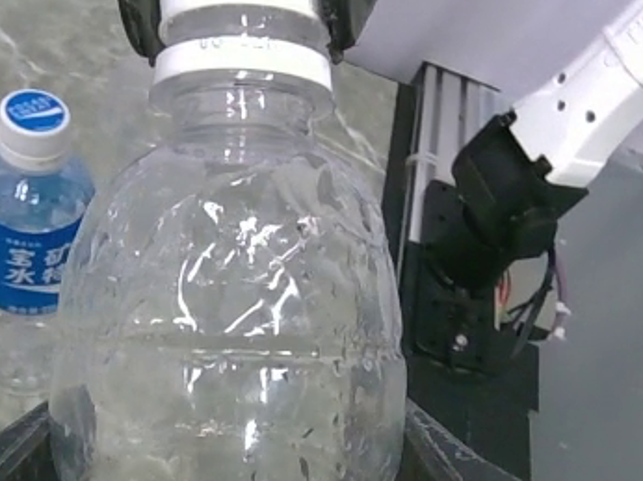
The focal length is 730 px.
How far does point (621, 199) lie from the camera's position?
31.62 inches

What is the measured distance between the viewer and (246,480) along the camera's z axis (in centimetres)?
9.7

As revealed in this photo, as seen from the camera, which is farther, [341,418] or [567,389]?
[567,389]

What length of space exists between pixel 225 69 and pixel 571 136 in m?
0.428

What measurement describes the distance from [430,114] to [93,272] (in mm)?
704

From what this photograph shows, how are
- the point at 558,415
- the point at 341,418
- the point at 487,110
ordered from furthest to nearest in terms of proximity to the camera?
the point at 487,110
the point at 558,415
the point at 341,418

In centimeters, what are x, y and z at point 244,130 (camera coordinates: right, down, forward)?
(-1.2, -1.7, 11.3)

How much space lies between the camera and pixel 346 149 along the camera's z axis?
70.4 centimetres

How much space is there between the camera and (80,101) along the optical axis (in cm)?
62.2

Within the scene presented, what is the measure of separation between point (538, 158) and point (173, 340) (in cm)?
45.5

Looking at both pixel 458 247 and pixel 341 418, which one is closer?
pixel 341 418

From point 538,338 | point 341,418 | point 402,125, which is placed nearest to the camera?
point 341,418

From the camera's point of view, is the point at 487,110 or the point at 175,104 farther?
the point at 487,110

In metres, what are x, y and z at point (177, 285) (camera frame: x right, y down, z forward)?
(-0.020, 0.006, 0.099)

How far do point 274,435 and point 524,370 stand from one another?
536 mm

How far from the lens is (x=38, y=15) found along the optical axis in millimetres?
672

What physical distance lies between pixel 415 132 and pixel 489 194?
236 mm

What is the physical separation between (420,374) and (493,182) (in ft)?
0.497

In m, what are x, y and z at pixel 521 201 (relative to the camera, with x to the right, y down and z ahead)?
(0.138, -0.026, 0.523)

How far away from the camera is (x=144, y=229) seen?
0.105 m

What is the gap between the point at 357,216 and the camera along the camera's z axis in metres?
0.113

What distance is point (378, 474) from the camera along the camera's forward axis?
0.360 feet

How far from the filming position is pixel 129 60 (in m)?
0.676
